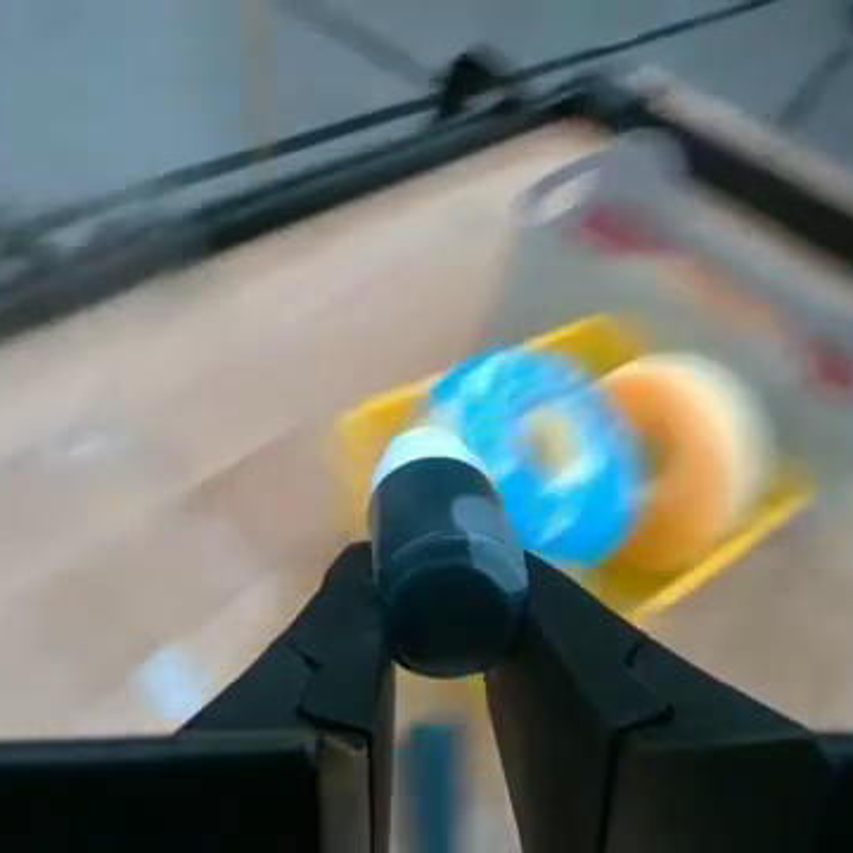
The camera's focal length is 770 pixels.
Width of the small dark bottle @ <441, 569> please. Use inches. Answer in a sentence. The real width of the small dark bottle @ <441, 569> is roughly 0.7 in.
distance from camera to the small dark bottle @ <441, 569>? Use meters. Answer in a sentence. The estimated depth of the small dark bottle @ <441, 569> from the camera is 0.082 m.
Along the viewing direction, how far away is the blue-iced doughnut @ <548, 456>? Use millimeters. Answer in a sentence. The distance from the camera to the blue-iced doughnut @ <548, 456> is 258 mm.
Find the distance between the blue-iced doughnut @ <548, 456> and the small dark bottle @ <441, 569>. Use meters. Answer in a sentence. The segment joining the blue-iced doughnut @ <548, 456> and the small dark bottle @ <441, 569> has a length of 0.184 m.
